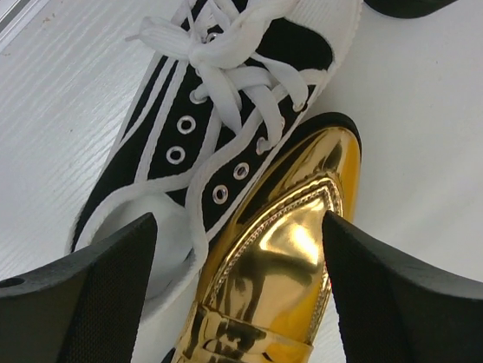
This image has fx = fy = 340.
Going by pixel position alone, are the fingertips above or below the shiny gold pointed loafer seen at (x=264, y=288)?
Above
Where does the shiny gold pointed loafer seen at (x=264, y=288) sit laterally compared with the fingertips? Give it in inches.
Right: 0.6in
